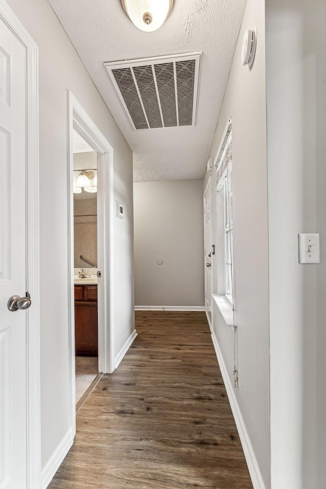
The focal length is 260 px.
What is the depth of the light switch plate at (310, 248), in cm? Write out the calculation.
Edges: (309, 233), (309, 264)
Actual size ~ 12.1 cm
Size in the image = 264 - 233 = 31 px
Distance = focal length * actual size / size in the image = 260 * 12.1 / 31 = 101.5 cm
